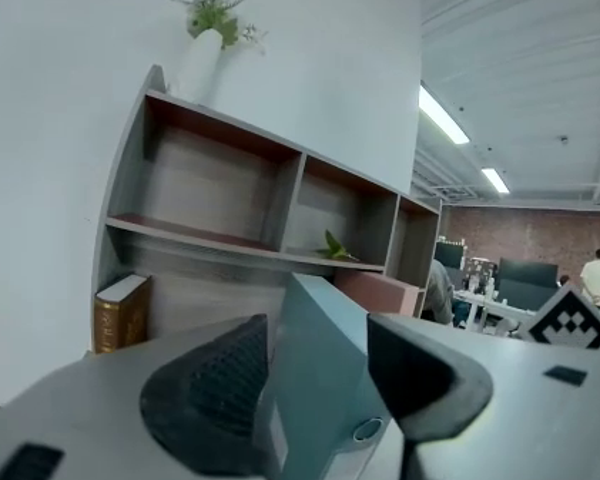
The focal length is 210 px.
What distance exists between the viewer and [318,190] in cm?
57.7

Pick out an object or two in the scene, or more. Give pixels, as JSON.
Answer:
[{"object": "brown book", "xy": [120, 311]}]

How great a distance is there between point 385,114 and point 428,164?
3.430 m

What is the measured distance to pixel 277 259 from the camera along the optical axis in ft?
1.769

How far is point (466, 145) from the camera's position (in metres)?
2.448

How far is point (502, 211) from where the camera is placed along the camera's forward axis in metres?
3.550

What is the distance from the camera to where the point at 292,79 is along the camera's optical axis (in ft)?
1.616

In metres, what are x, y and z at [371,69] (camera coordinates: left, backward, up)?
(-0.255, -0.605, 0.616)

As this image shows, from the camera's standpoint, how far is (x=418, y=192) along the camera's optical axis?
13.866 feet

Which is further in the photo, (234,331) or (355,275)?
(355,275)

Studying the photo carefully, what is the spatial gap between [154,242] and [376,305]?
0.500 metres

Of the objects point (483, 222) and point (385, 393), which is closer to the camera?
point (385, 393)

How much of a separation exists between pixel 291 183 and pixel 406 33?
1035 millimetres

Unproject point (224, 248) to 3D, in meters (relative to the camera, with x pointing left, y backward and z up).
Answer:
(0.128, -0.360, -0.016)

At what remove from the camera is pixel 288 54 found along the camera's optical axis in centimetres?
47.2

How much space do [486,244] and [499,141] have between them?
8.628 feet

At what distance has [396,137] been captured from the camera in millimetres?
705

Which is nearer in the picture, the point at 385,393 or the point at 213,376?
the point at 213,376
